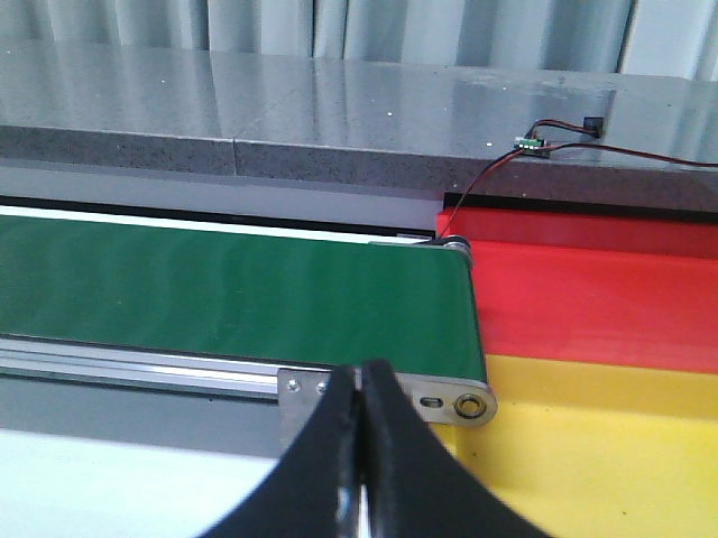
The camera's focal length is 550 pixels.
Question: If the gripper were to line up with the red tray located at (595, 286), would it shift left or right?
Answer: right

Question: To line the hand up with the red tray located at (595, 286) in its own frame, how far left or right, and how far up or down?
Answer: right by 21.2 centimeters, down by 13.2 centimeters

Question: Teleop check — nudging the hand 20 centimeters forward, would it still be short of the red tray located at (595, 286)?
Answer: yes

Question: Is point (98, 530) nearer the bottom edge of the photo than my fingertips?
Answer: yes

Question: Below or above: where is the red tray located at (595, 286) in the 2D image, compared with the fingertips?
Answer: above

